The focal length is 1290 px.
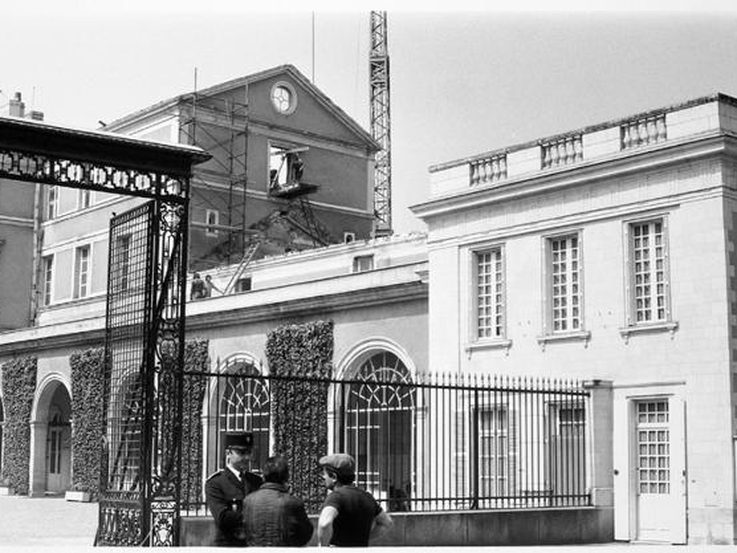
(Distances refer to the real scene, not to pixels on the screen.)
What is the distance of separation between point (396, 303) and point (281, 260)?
634 centimetres

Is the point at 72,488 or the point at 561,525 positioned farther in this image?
the point at 72,488

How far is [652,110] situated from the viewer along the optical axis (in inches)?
556

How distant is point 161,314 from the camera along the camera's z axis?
10.5 meters

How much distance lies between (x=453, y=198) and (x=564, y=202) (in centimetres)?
165

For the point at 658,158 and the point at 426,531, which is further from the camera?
the point at 658,158

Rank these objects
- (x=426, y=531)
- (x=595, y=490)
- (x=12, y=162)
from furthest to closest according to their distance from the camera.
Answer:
(x=595, y=490)
(x=426, y=531)
(x=12, y=162)

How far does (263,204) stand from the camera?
85.0 feet

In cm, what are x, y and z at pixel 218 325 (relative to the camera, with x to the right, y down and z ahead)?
(-250, 82, 2139)

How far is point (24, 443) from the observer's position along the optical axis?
84.5 feet

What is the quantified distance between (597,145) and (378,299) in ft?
15.5

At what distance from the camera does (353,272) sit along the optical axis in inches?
839

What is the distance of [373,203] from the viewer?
27250 millimetres

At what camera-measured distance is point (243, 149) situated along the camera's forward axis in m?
25.2

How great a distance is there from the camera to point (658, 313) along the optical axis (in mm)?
14175

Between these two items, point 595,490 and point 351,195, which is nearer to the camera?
point 595,490

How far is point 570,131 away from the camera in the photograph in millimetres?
14971

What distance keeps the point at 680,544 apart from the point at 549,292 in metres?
3.43

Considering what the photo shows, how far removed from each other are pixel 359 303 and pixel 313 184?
7.41m

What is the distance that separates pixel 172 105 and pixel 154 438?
14378mm

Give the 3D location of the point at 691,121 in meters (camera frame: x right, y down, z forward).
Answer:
(3.48, -1.67, 13.86)

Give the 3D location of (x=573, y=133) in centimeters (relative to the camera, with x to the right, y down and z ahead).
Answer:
(238, -167, 1497)

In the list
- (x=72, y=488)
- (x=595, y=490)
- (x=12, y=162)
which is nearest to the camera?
(x=12, y=162)
